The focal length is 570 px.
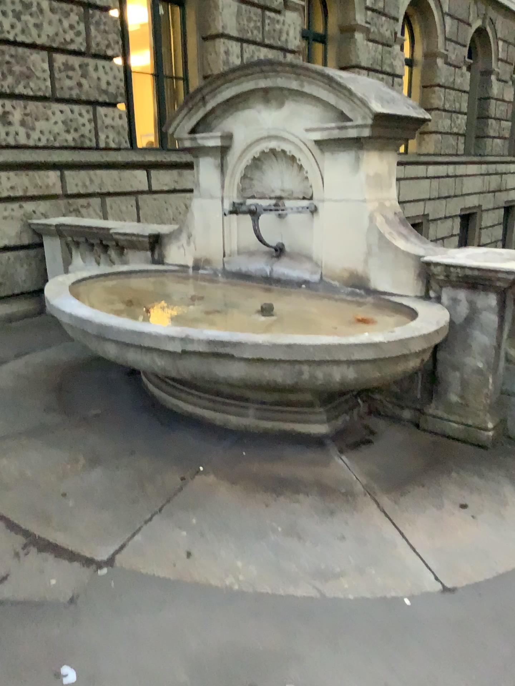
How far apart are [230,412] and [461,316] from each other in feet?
4.88

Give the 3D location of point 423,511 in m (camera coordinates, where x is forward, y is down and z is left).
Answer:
(2.67, 0.83, -0.79)

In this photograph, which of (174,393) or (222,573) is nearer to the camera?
(222,573)

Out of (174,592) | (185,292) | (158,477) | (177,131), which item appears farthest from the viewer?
(185,292)

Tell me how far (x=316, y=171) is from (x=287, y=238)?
1.77 feet

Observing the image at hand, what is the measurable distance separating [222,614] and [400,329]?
60.5 inches

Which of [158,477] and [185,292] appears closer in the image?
[158,477]

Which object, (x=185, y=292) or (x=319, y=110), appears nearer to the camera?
(x=319, y=110)

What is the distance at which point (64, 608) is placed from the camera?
2.12 meters

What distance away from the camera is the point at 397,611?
2080 mm

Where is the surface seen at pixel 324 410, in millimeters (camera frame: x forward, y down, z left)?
(3475, 457, -417)

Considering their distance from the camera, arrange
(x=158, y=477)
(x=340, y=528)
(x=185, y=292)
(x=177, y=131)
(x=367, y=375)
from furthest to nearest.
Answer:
1. (x=185, y=292)
2. (x=177, y=131)
3. (x=158, y=477)
4. (x=367, y=375)
5. (x=340, y=528)

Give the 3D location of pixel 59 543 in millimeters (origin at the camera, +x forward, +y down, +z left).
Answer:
(2484, 914, 865)

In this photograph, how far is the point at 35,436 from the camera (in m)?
3.51

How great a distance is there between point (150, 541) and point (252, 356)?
3.11 feet

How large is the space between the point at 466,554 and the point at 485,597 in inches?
9.6

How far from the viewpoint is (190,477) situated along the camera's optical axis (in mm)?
3006

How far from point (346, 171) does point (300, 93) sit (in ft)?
1.98

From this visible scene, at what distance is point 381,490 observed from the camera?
9.36 ft

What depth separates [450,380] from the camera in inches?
131

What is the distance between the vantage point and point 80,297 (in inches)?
173

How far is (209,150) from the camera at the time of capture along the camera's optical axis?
4.24 m

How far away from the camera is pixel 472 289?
10.4 feet
